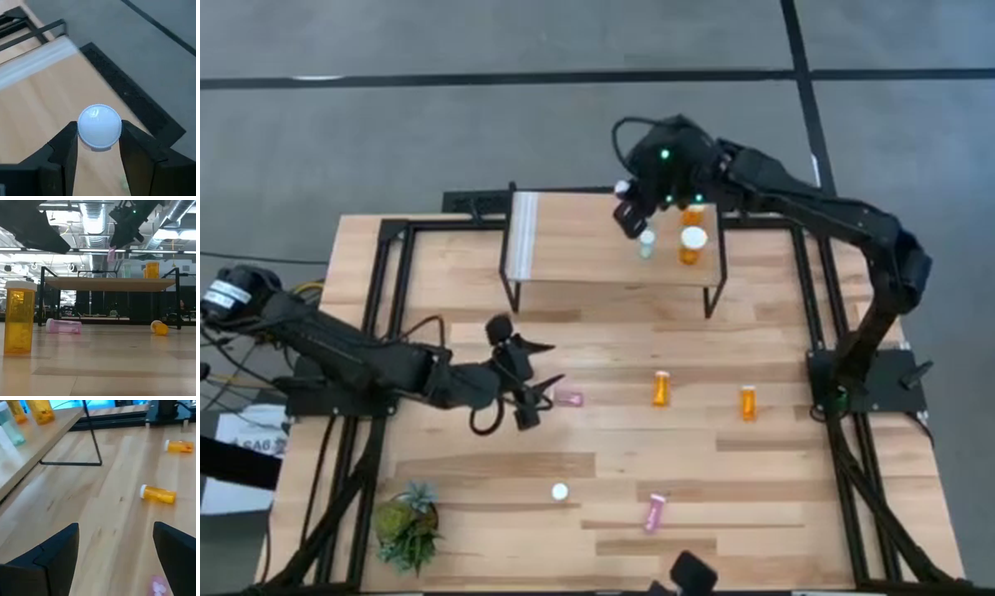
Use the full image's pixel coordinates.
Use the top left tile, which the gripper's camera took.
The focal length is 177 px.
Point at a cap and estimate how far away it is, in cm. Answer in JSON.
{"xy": [100, 127], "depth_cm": 10.1}
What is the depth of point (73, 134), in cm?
8.6
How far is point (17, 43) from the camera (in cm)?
52.1
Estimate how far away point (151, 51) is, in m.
1.601
